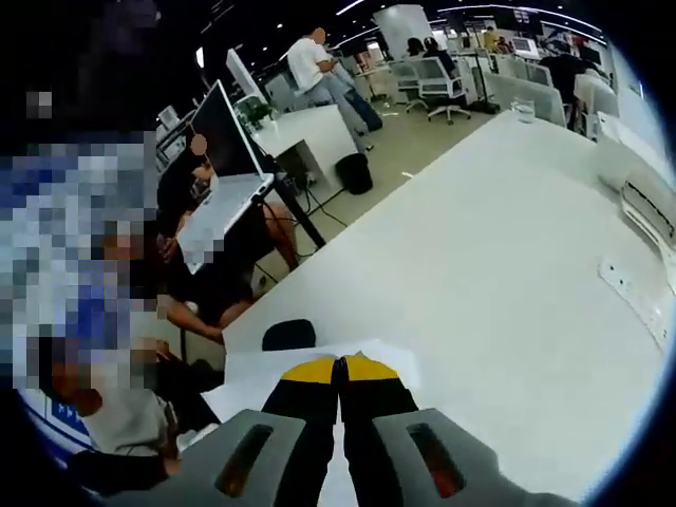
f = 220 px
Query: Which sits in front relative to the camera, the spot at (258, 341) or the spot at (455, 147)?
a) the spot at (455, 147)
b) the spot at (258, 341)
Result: b
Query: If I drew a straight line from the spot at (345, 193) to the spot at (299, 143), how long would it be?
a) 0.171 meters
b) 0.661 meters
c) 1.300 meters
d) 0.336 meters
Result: b
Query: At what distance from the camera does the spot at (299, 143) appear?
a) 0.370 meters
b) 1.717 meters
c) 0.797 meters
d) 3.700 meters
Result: b
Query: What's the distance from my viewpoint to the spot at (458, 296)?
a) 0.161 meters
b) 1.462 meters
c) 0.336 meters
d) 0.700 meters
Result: c
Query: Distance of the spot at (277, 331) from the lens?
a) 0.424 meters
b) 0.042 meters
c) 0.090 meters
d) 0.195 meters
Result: a
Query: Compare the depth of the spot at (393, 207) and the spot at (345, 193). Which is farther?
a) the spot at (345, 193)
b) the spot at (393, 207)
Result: a
